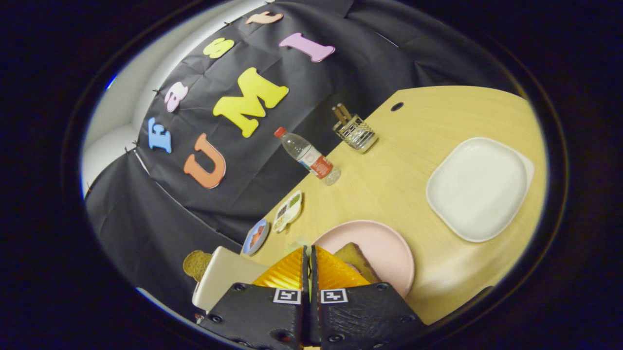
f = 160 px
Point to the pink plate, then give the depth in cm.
(x=389, y=242), 17.6 cm
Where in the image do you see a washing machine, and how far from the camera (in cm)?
No washing machine in this image
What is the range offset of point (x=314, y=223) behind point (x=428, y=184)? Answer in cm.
19.1
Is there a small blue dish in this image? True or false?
True
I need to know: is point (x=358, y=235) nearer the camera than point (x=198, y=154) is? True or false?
True
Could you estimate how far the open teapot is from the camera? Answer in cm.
Not visible
